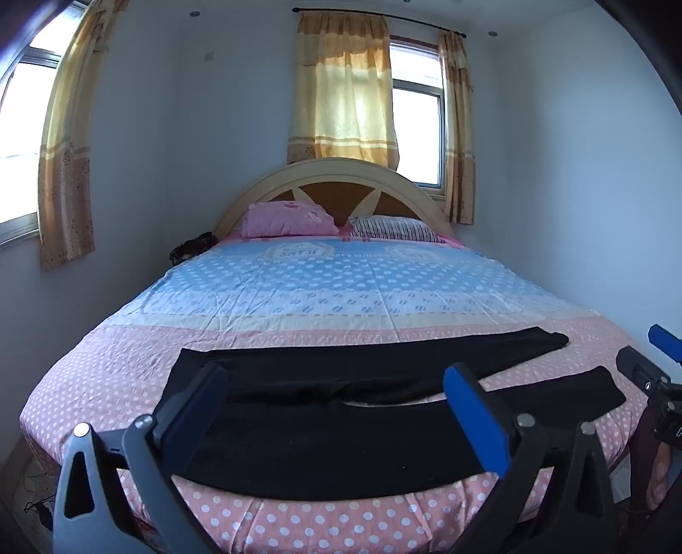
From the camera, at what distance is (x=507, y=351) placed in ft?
1.46

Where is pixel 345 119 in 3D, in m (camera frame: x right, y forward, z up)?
(0.095, 1.690, 1.312)

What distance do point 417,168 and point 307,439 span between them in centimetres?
219.3

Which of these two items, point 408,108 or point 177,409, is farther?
point 408,108

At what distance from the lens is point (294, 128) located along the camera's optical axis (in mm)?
1681

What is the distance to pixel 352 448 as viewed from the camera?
275 mm

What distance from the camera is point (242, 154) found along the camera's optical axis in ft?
5.77

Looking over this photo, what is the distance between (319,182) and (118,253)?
151.7 centimetres

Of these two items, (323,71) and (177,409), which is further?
(323,71)

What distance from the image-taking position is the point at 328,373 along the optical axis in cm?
41.3

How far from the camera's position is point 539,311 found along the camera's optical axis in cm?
63.7

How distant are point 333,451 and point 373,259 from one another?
93.1 cm

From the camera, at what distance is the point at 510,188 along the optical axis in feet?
6.05

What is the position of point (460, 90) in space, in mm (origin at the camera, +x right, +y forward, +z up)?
(1076, 1504, 1690)

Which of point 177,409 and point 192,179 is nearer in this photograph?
point 177,409

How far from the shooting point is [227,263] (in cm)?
103.7

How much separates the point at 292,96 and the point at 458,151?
4.582 feet
